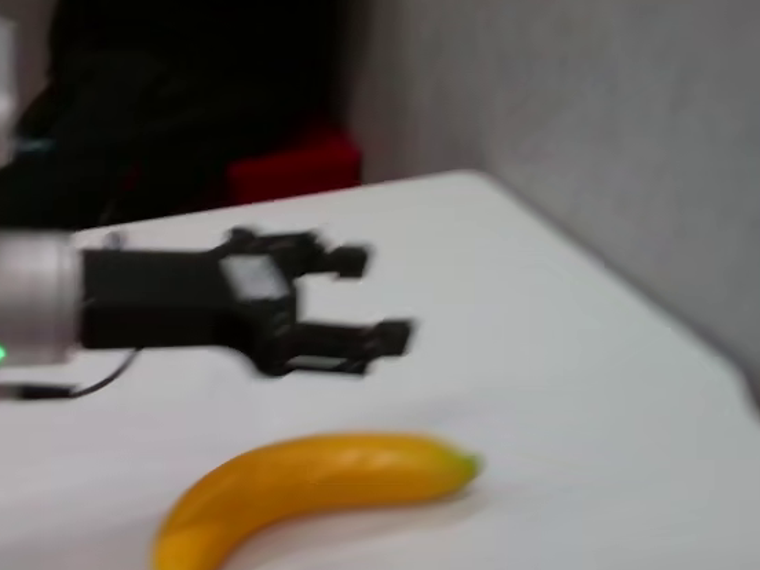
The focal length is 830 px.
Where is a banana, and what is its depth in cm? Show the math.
Pixel: (303, 490)
Edges: (153, 566), (428, 436)
Size in pixels = sqrt((428 - 153)**2 + (566 - 436)**2) = 304 px
True size ~ 16.8 cm
Distance from the camera = focal length * true size / size in pixels = 830 * 16.8 / 304 = 45.9 cm
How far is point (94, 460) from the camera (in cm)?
53.1
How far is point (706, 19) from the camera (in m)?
0.60
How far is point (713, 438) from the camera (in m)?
0.56
